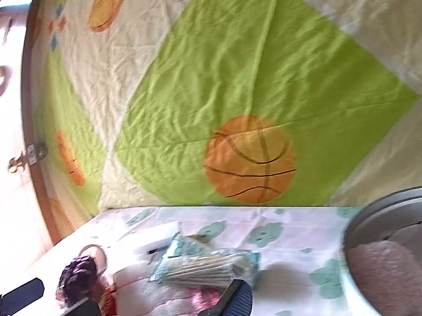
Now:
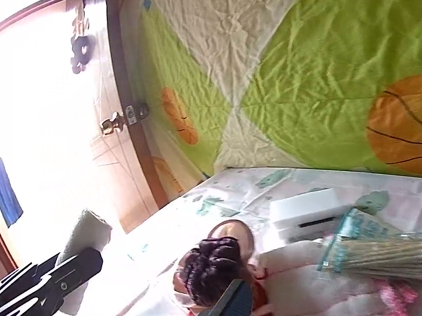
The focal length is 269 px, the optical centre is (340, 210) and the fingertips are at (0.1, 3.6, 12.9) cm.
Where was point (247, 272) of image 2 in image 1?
[100, 285]
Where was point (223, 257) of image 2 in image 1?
[82, 269]
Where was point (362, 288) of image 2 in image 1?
[178, 294]
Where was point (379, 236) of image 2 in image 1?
[195, 253]
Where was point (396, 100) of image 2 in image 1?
[224, 140]
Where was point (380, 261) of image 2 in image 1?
[188, 272]
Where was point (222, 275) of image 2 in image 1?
[81, 282]
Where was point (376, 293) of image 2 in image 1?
[189, 298]
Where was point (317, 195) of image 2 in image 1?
[164, 227]
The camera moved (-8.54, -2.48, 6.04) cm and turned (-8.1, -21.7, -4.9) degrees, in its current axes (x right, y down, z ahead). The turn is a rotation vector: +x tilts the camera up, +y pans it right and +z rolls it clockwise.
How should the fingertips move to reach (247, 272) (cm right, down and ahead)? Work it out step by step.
Match in image 1: (100, 285)
Lens distortion: too large to triangulate
Depth ≈ 19.9 cm
Right of the camera ≈ -7.3 cm
Down from the camera ≈ 4.9 cm
Offset = (right, down, depth) − fingertips = (-7.3, 4.9, 19.9) − (0.1, 3.6, 12.9) = (-7.4, 1.3, 7.0) cm
Would closing now pinch that exact spot? no
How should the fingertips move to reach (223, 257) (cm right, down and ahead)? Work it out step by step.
Match in image 1: (82, 269)
Lens distortion: too large to triangulate
Depth ≈ 18.9 cm
Right of the camera ≈ -8.9 cm
Down from the camera ≈ 3.6 cm
Offset = (right, down, depth) − fingertips = (-8.9, 3.6, 18.9) − (0.1, 3.6, 12.9) = (-9.0, 0.0, 6.0) cm
Would closing now pinch that exact spot? no
